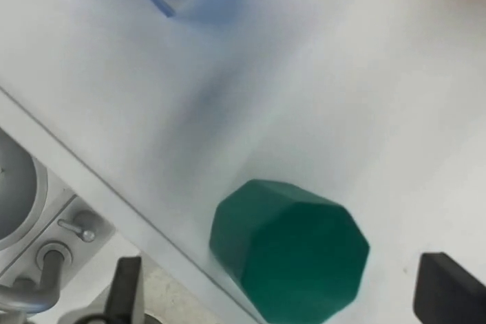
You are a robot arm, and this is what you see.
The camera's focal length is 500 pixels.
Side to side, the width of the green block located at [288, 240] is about 0.036m.
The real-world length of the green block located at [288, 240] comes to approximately 0.051m.
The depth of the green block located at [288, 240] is 0.140m.
